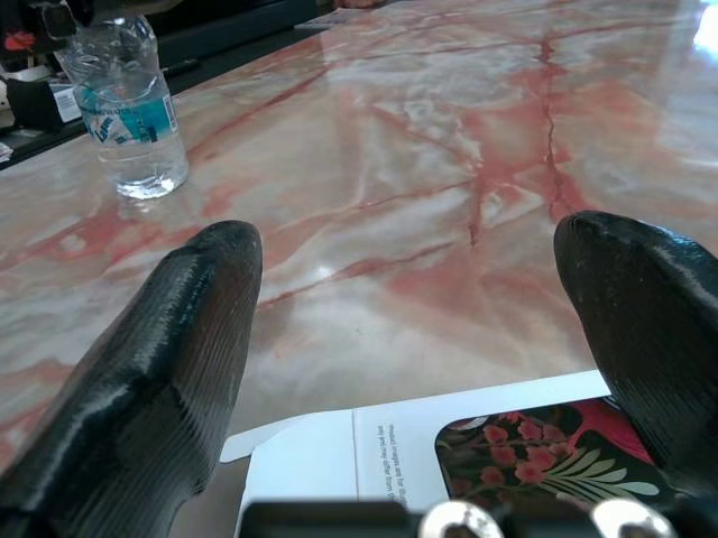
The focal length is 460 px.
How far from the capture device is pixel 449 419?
0.123 meters

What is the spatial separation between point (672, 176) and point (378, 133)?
0.183 metres

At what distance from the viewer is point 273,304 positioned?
199mm

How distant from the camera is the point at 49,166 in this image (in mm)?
376

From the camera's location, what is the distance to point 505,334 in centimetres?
16.9

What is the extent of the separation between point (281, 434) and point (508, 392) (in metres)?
0.064

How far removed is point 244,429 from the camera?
0.150 meters

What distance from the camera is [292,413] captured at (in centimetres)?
15.4

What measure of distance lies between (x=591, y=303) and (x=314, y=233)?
167mm

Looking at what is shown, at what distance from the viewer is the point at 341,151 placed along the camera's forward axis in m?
0.315

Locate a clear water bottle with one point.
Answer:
(129, 107)

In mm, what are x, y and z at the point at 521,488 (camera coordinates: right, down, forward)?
(38, 51, 104)

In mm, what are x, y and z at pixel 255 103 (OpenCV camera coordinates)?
(-95, -151, 429)

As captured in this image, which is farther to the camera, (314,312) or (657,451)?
(314,312)

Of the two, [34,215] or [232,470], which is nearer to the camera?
[232,470]

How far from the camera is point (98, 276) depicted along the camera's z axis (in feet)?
0.770

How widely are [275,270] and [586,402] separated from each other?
143 mm

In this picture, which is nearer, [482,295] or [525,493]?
[525,493]
